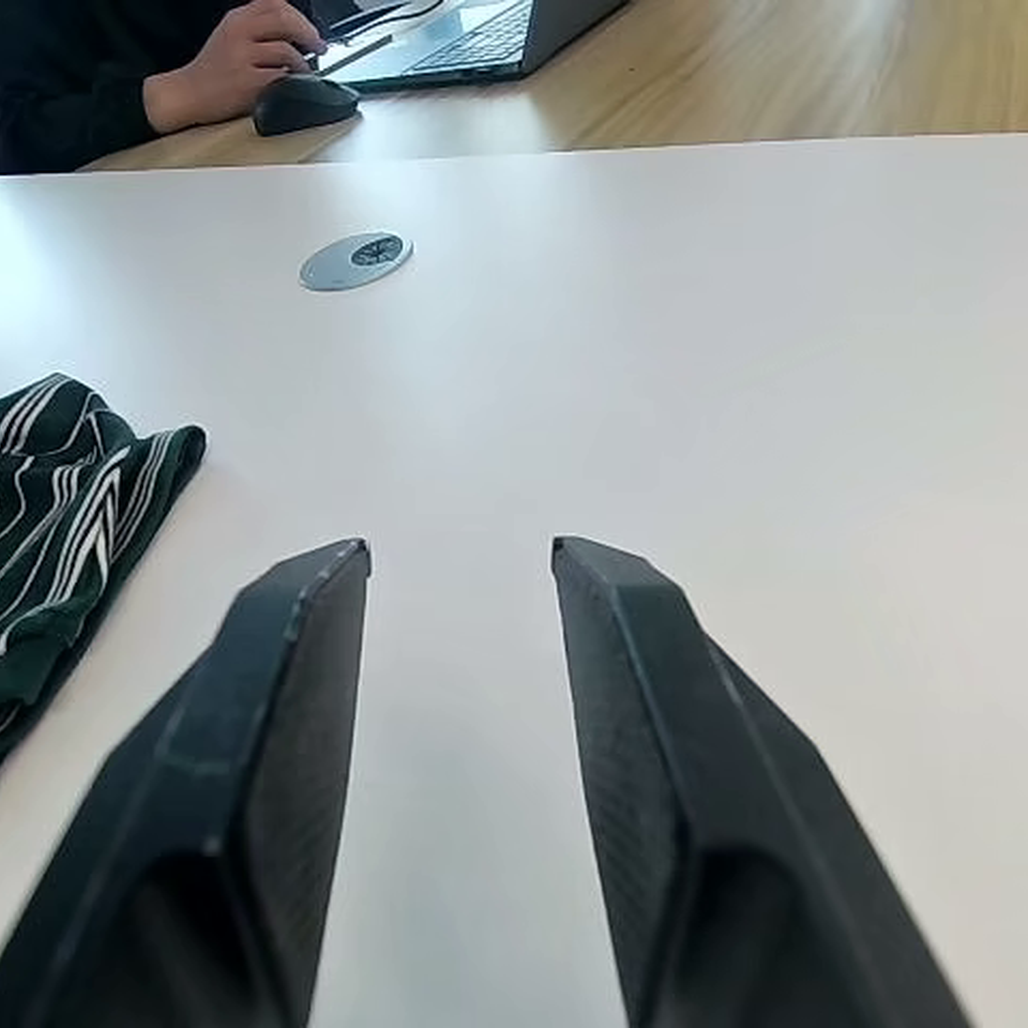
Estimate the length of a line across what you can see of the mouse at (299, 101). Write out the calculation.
Real span ≈ 9.5 cm
Opposite edges: (253, 111), (354, 90)
Span in pixels = √((354 - 253)² + (111 - 90)²) = 103 px
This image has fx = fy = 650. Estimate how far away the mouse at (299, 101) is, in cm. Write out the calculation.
Depth = focal length × real span / span in pixels = 650 × 9.5 / 103 = 60.0 cm
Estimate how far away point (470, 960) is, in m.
0.117
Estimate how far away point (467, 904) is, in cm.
12.4
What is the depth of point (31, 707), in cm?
17.9
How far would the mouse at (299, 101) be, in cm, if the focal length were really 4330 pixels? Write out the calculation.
Depth = focal length × real span / span in pixels = 4330 × 9.5 / 103 = 399.4 cm
